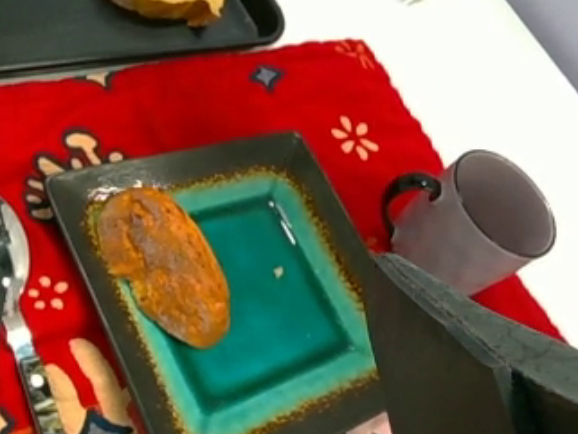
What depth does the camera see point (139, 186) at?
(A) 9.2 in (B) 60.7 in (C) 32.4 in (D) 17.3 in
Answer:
D
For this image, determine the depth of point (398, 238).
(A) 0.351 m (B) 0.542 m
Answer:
B
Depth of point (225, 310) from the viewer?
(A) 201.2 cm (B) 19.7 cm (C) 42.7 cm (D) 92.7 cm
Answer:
C
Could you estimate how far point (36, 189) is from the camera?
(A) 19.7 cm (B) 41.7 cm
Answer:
B
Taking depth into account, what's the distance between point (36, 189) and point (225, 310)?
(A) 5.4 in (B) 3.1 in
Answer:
A
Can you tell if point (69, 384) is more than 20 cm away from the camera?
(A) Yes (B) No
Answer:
A
